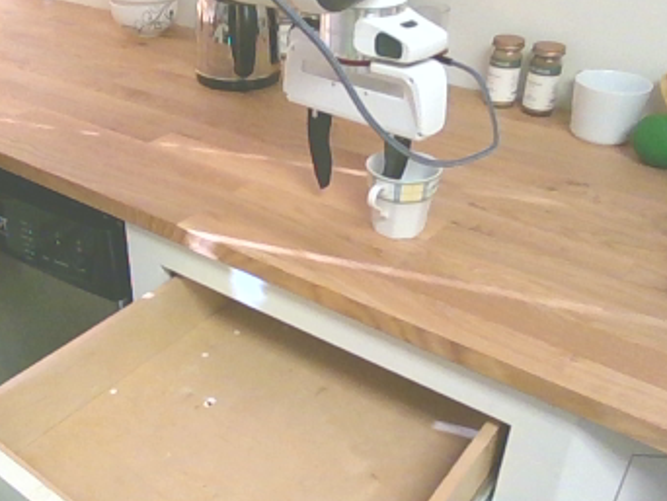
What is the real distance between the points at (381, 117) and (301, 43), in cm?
12.8
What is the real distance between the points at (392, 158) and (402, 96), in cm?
7.3
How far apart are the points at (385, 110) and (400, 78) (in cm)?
3.9
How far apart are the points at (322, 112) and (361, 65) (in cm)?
9.4
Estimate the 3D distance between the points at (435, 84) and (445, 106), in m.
0.030
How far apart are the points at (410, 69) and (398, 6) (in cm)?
6.6
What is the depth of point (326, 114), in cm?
85.6
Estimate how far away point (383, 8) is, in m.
0.734
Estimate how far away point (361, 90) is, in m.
0.793
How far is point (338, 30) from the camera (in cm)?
75.4
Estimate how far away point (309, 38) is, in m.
0.831
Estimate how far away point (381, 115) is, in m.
0.785
